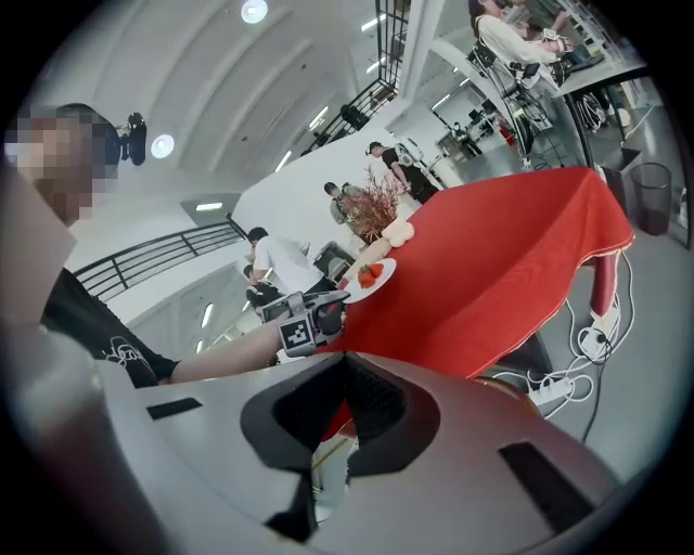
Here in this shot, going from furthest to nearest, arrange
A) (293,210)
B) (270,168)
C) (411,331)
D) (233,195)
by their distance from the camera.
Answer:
(270,168) → (233,195) → (293,210) → (411,331)

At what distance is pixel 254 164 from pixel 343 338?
20.857 feet

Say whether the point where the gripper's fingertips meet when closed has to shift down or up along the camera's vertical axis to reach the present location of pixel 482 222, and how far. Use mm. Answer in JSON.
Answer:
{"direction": "up", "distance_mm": 142}

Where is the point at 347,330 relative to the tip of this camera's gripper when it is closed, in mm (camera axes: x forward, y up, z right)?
(259, -75, 6)

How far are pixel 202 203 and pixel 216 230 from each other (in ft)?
4.004

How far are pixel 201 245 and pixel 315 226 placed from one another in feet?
8.192

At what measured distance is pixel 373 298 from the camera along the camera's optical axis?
384 mm

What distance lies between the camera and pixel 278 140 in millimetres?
4189

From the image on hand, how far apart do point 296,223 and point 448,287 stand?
11.262 ft

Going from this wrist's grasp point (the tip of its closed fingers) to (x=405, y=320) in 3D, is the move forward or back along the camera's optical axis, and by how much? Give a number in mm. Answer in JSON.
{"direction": "forward", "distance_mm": 127}

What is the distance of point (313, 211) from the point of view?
3088 mm

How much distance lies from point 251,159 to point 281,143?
1.132 meters

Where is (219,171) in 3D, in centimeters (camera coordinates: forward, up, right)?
(369.0, 308.6, -385.0)

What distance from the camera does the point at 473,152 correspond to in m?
3.316

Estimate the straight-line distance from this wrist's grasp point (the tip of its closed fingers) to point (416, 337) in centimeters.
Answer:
12.9

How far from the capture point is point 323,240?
10.682 feet

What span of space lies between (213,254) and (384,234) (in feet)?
11.667

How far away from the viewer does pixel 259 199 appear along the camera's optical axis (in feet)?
10.518

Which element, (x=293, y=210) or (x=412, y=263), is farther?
(x=293, y=210)

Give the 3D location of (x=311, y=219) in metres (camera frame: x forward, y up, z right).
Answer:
(3.148, 1.101, -0.722)

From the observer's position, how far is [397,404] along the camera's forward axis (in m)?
0.060

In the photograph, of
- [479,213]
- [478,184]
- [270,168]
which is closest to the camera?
[479,213]

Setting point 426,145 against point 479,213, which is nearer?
point 479,213

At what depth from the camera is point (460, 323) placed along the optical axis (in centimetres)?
16.5

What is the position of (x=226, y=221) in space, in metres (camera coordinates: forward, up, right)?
(3.664, 1.404, -3.235)

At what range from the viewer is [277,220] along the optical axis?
10.815 ft

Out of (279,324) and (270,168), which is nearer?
(279,324)
